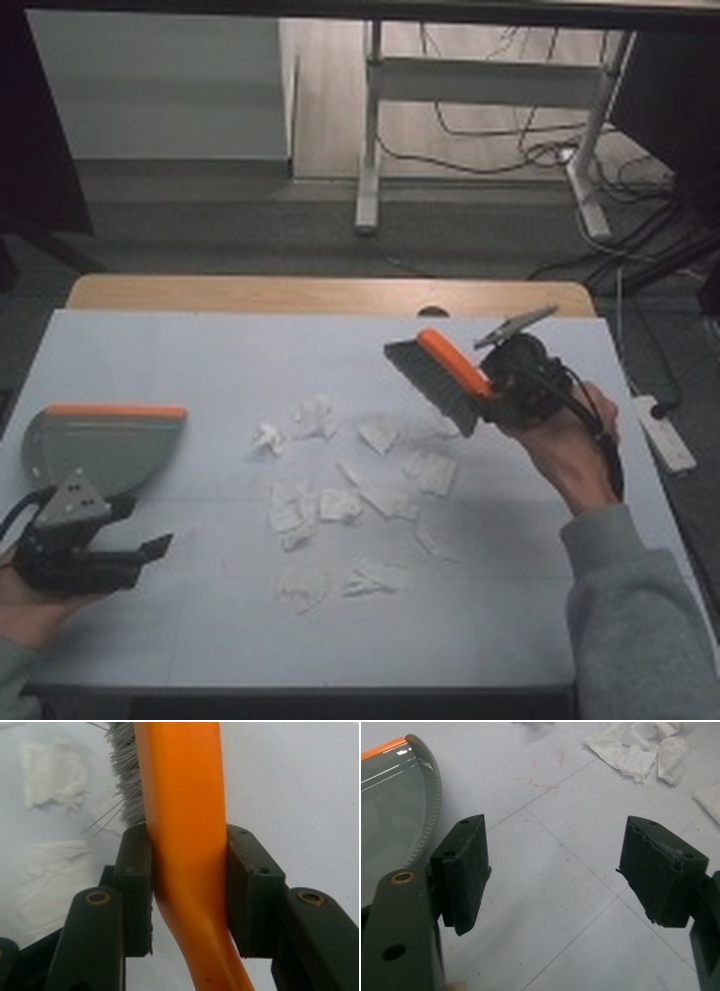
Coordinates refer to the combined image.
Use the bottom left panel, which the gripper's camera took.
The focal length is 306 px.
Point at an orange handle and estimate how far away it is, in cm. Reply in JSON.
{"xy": [184, 805], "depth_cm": 8.5}
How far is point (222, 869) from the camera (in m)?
0.090
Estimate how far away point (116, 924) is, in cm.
6.2
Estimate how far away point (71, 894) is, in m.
0.182
